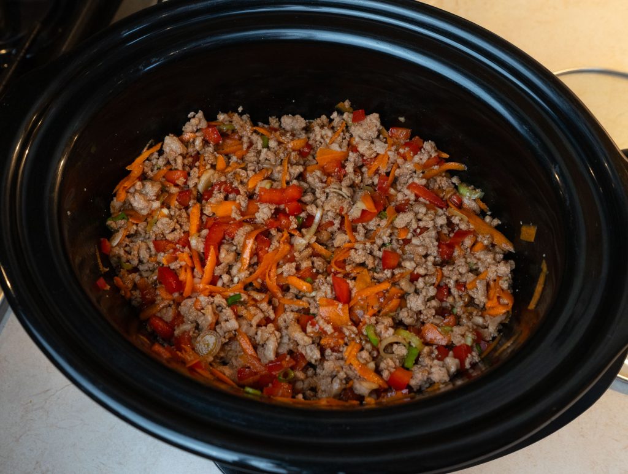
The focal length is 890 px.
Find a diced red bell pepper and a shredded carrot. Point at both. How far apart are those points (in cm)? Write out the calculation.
Diced red bell pepper: pixel (281, 194), depth ≈ 48.3 cm
Shredded carrot: pixel (483, 228), depth ≈ 48.3 cm
Offset across the image ≈ 11.2 cm
Depth offset = 48.3 − 48.3 = 0.0 cm
Distance = √(offset across the image² + depth offset²) = √(11.2² + 0.0²) = 11.2 cm
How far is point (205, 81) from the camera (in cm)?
48.3
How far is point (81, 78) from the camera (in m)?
0.431
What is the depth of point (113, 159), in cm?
47.0
